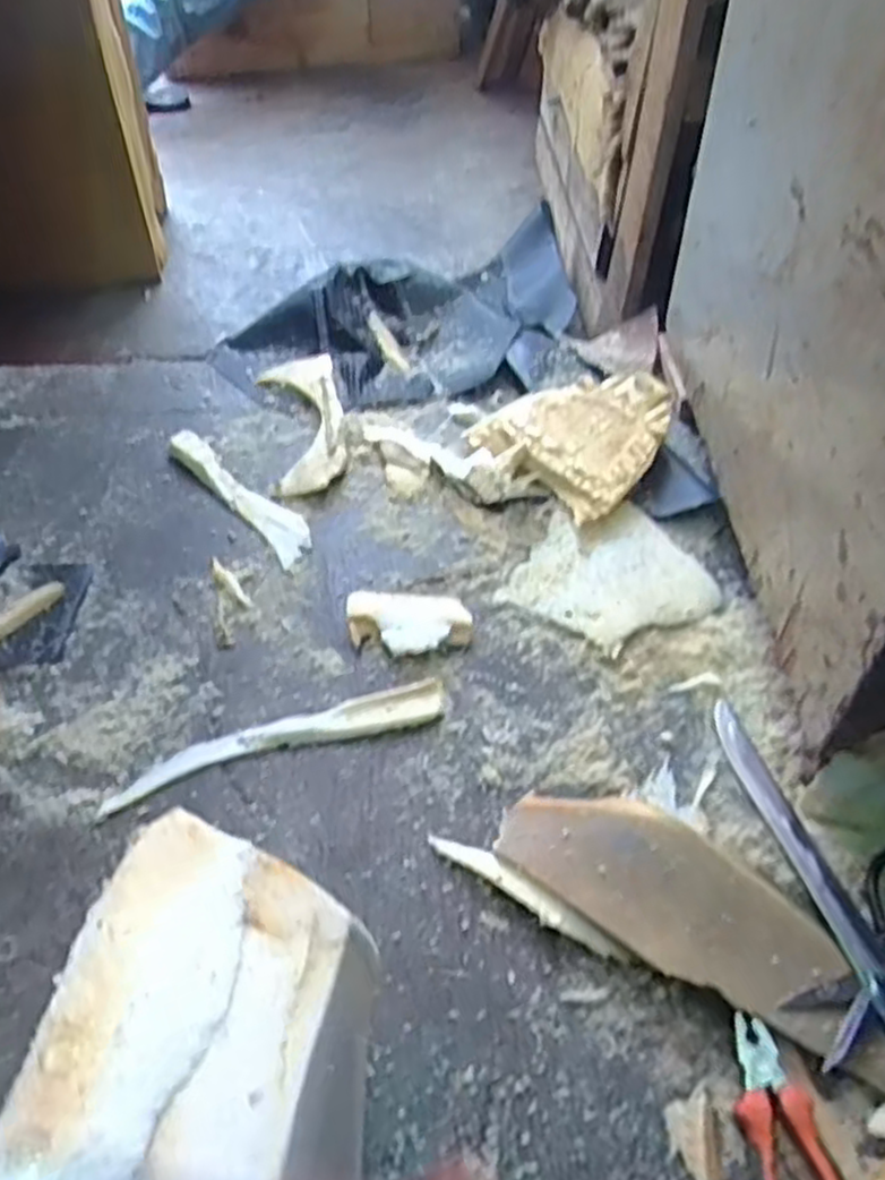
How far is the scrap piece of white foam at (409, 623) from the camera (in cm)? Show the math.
Endpoints: (346, 622), (473, 628)
True span ≈ 11.9 cm
Apparent span = √((473 - 346)² + (628 - 622)²) = 127 px
Focal length ≈ 860 px
Depth = focal length × true span / apparent span = 860 × 11.9 / 127 = 80.6 cm
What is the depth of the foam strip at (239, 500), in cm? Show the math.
Endpoints: (181, 430), (303, 553)
True span ≈ 18.6 cm
Apparent span = √((303 - 181)² + (553 - 430)²) = 173 px
Depth = focal length × true span / apparent span = 860 × 18.6 / 173 = 92.5 cm
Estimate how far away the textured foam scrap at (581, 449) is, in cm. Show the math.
Endpoints: (485, 416), (615, 510)
True span ≈ 17.1 cm
Apparent span = √((615 - 485)² + (510 - 416)²) = 160 px
Depth = focal length × true span / apparent span = 860 × 17.1 / 160 = 91.9 cm
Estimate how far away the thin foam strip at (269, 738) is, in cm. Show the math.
Endpoints: (108, 798), (443, 699)
True span ≈ 29.8 cm
Apparent span = √((443 - 108)² + (798 - 699)²) = 349 px
Depth = focal length × true span / apparent span = 860 × 29.8 / 349 = 73.4 cm
